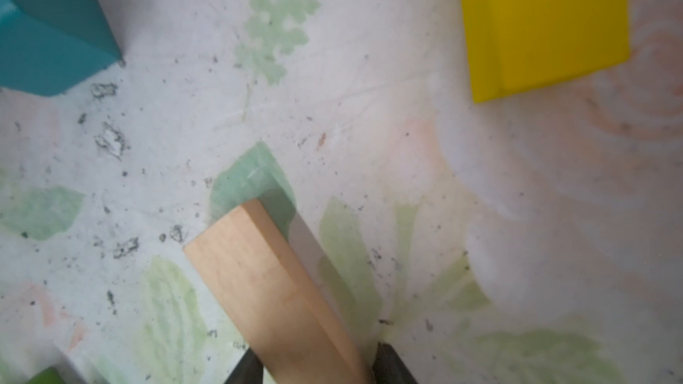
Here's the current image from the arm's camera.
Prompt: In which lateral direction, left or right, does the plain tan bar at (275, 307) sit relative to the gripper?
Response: Left.

